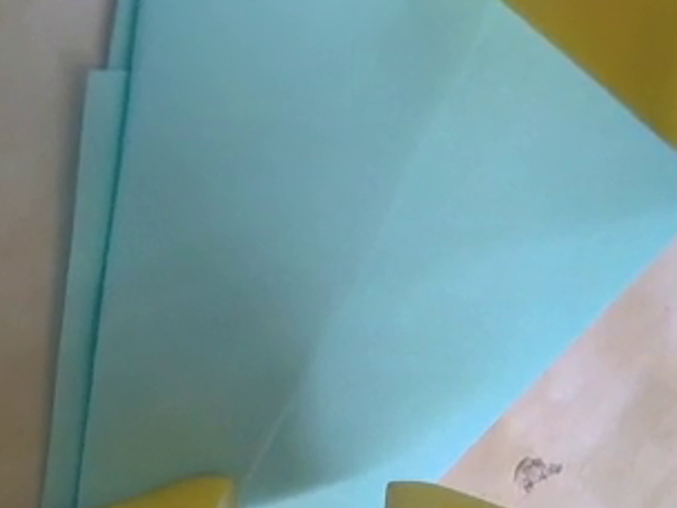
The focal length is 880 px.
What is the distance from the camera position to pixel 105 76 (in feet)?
0.228

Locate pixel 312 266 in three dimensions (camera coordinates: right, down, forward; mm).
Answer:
(-3, 1, 91)

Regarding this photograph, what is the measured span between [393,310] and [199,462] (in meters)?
0.027

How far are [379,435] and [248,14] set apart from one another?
5.6 centimetres

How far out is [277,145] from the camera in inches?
3.25

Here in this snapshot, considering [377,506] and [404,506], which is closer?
[404,506]

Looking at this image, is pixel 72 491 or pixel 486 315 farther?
pixel 486 315

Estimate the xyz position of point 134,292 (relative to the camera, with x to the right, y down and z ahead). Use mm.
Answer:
(-18, 3, 79)

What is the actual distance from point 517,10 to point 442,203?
1.35 inches

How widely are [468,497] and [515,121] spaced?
4.3 cm

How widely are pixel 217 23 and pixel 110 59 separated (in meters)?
0.010

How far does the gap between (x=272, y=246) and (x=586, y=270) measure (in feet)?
0.181

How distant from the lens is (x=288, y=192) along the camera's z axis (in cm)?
8.5

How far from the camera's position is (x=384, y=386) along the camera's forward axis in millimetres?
106

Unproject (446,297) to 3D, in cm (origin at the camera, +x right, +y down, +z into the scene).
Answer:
(1.3, 0.5, 10.6)

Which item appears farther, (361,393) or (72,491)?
(361,393)

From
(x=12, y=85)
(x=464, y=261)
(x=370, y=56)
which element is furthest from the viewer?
(x=464, y=261)

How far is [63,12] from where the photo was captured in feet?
0.214

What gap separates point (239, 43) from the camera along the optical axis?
0.249 ft

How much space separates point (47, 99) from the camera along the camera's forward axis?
6.7 centimetres

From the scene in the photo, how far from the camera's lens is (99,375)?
8.0 centimetres

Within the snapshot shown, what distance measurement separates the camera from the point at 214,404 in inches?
3.54

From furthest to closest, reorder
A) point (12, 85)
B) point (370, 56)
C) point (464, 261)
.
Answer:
point (464, 261) → point (370, 56) → point (12, 85)
